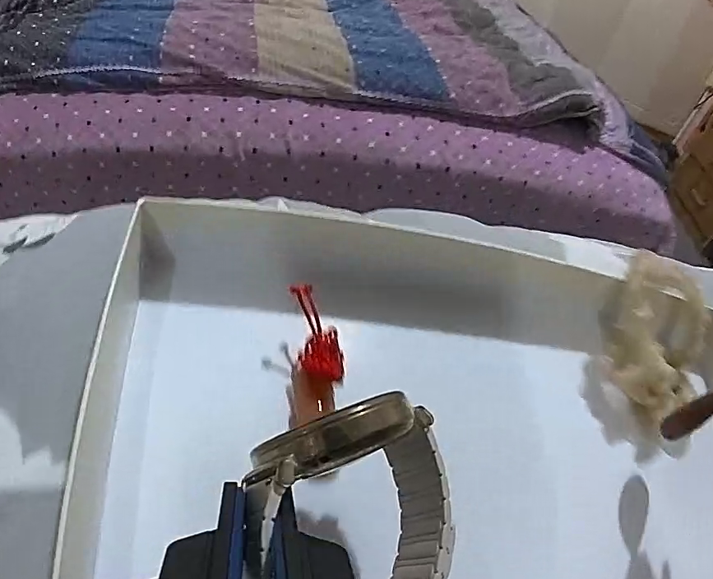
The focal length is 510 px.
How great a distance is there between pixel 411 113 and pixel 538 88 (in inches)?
11.60

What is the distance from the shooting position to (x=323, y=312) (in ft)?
0.68

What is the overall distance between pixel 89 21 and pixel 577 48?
217.8 cm

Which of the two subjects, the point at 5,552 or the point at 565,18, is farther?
the point at 565,18

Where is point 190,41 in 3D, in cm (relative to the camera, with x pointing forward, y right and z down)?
(77.0, -25.9, -43.8)

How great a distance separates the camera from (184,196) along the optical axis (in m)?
0.78

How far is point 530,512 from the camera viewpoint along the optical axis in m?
0.18

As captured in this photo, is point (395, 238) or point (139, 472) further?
point (395, 238)

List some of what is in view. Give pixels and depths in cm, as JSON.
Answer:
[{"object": "wristwatch", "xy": [351, 430], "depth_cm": 11.1}, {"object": "white tray", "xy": [92, 426], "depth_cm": 13.1}, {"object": "red tasselled charm", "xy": [320, 364], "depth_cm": 18.4}]

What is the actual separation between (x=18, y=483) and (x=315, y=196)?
731mm

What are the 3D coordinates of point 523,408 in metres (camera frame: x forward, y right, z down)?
(0.208, 0.074, 0.048)

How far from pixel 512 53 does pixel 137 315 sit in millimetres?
1123

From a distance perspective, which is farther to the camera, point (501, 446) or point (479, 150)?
point (479, 150)

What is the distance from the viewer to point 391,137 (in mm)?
814

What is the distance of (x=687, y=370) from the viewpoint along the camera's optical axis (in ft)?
0.80

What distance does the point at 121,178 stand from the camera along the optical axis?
724 mm

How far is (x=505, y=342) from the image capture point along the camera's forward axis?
227 millimetres

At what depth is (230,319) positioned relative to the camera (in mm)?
194
